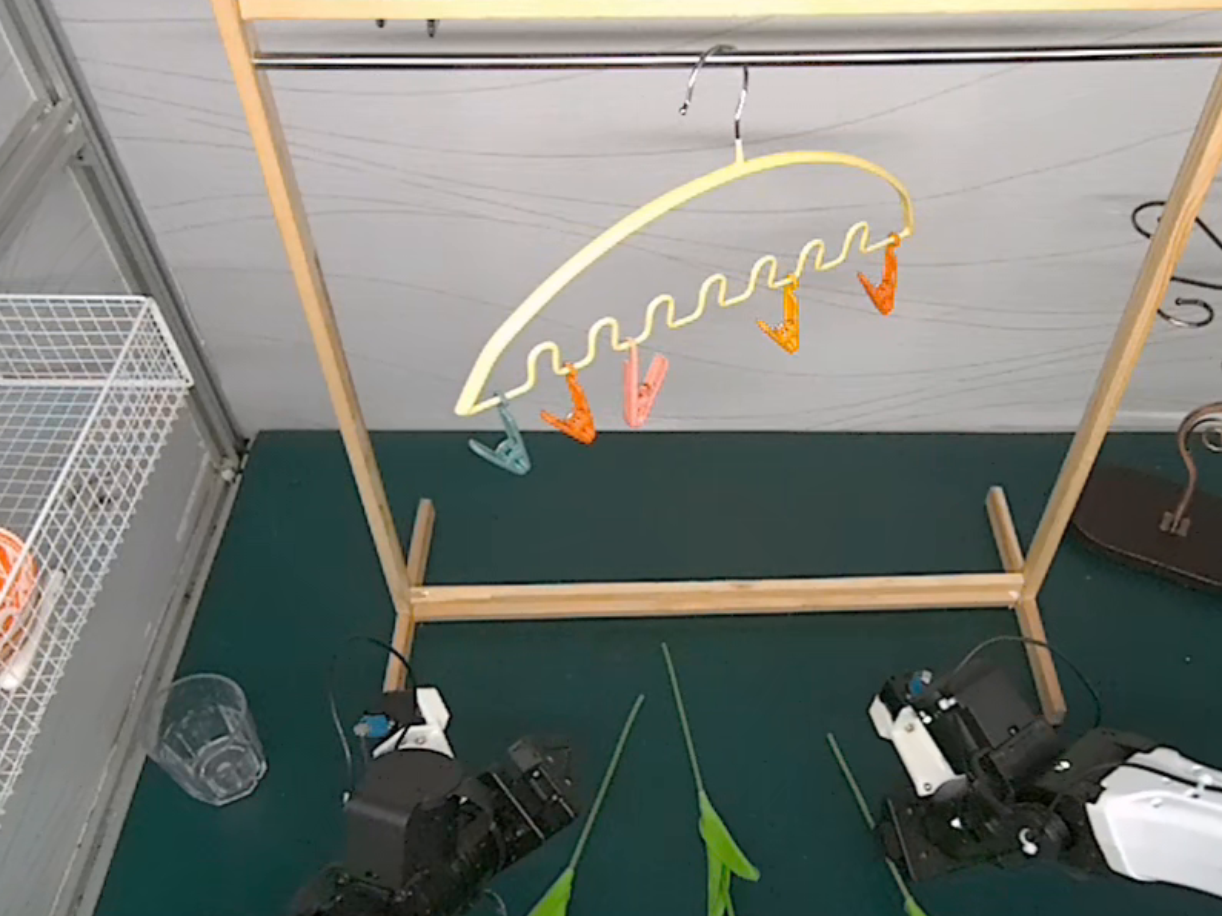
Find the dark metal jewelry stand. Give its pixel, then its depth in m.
(1142, 518), 1.145 m
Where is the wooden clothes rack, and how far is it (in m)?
(418, 595), 1.061 m
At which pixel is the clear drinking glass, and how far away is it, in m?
(206, 741), 0.981 m
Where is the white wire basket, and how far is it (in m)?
(63, 391), 0.829 m
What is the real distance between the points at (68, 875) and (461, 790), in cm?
52.4
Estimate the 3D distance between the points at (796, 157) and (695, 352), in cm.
15.2
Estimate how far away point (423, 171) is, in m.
1.034
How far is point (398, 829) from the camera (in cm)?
63.7
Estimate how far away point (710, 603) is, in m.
1.066
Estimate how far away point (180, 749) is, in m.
0.952
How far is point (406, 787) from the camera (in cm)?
66.2
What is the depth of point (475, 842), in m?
0.746
